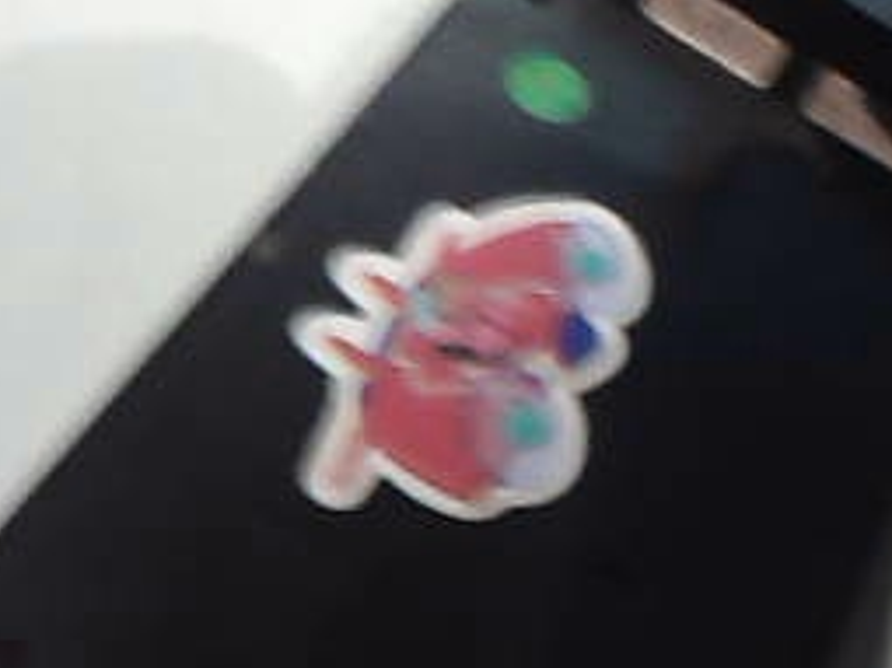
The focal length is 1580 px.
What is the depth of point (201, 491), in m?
0.16
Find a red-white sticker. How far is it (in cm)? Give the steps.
Pixel: (473, 354)
Opposite edges: (322, 371), (626, 350)
Apparent size = sqrt((626 - 322)**2 + (371 - 350)**2) = 305 px
True size ~ 3.5 cm
Distance = focal length * true size / apparent size = 1580 * 3.5 / 305 = 18.1 cm
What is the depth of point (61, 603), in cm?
14.8
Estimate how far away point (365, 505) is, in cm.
16.4
